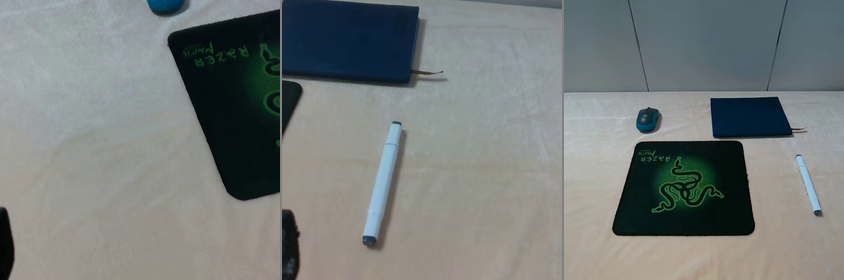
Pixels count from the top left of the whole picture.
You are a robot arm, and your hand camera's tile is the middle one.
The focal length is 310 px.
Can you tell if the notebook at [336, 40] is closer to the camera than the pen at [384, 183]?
Nope.
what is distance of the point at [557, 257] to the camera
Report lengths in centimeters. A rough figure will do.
Approximately 34 cm.
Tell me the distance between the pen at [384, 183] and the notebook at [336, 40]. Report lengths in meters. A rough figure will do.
Approximately 0.26 m.
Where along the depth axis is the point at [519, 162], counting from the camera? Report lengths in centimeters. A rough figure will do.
Approximately 41 cm.
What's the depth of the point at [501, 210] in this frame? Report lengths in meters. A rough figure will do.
Approximately 0.37 m.
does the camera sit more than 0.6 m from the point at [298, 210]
Nope.
